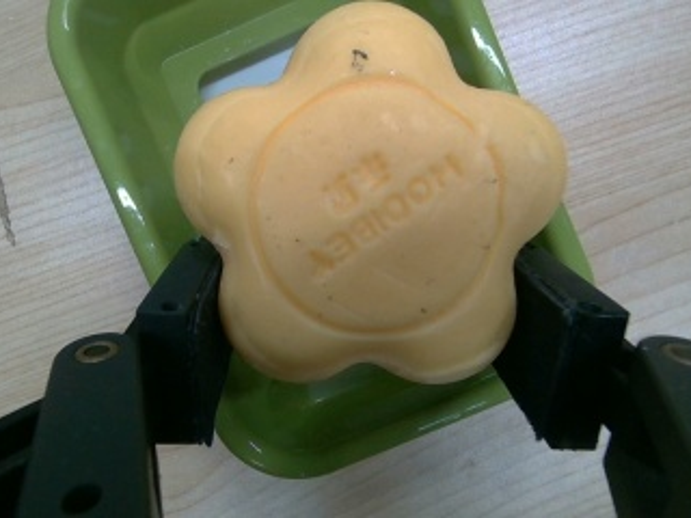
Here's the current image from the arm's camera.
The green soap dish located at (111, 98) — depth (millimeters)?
100 mm.
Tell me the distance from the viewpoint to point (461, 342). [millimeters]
72 mm.
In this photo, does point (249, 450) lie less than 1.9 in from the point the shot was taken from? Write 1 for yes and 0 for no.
0
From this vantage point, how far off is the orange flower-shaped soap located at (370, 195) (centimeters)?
6.5 cm.
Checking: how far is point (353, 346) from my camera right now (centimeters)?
6.9 cm.
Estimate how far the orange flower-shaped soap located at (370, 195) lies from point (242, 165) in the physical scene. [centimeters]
1.8 cm.
